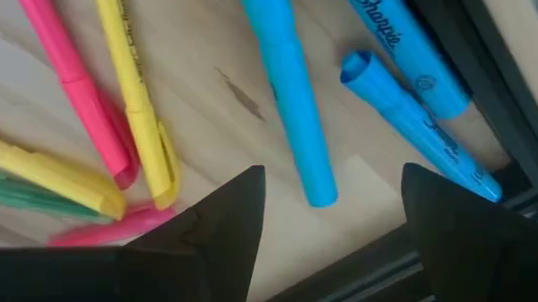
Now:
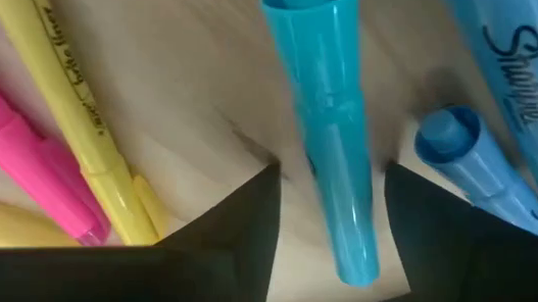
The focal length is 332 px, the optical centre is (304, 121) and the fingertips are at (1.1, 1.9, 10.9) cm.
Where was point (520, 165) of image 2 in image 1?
[407, 86]
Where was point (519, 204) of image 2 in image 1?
[413, 114]
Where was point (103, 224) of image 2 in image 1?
[134, 163]
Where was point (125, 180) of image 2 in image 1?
[153, 121]
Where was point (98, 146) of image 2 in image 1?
[138, 90]
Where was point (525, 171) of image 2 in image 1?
[412, 90]
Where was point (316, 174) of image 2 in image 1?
[277, 96]
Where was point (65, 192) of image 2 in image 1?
[112, 132]
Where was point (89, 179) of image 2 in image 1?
[131, 117]
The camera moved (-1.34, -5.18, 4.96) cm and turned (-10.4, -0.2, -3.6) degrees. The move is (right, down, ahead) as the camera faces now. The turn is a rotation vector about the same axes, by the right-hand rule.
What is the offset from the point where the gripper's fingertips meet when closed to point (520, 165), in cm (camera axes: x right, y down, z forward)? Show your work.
In image 1: (407, 86)
Lens distortion: small
With the camera's turn undone = (407, 86) rotated by (10.4, 0.2, 3.6) degrees = (416, 30)
Disparity in y = 30 − 165 = -135 px
Pixels from centre = 30 − 121 = -91 px
Depth = (focal length × move down − pixels from centre × move ahead) / disparity = (332 × (-5.18) − (-91) × 4.96) / (-135) = (-1719.76 − (-451.36)) / (-135) = -1268.4 / (-135) = 9.4 cm
Right of the camera = (x − centre x) × depth / focal length = (520 − 304) × 9.4 / 332 = 6.1 cm
Down from the camera = (y − centre y) × depth / focal length = (165 − 121) × 9.4 / 332 = 1.2 cm
Offset = (right, down, depth) − fingertips = (6.1, 1.2, 9.4) − (1.1, 1.9, 10.9) = (5.0, -0.7, -1.5) cm
If I closed now, would that point be between the fingertips? no
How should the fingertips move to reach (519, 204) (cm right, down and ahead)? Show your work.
In image 1: (413, 114)
Lens distortion: small
With the camera's turn undone = (413, 114) rotated by (10.4, 0.2, 3.6) degrees = (418, 60)
Disparity in y = 60 − 204 = -144 px
Pixels from centre = 60 − 121 = -61 px
Depth = (focal length × move down − pixels from centre × move ahead) / disparity = (332 × (-5.18) − (-61) × 4.96) / (-144) = (-1719.76 − (-302.56)) / (-144) = -1417.2 / (-144) = 9.8 cm
Right of the camera = (x − centre x) × depth / focal length = (519 − 304) × 9.8 / 332 = 6.3 cm
Down from the camera = (y − centre y) × depth / focal length = (204 − 121) × 9.8 / 332 = 2.5 cm
Offset = (right, down, depth) − fingertips = (6.3, 2.5, 9.8) − (1.1, 1.9, 10.9) = (5.2, 0.6, -1.1) cm
If I closed now, would that point be between the fingertips? no
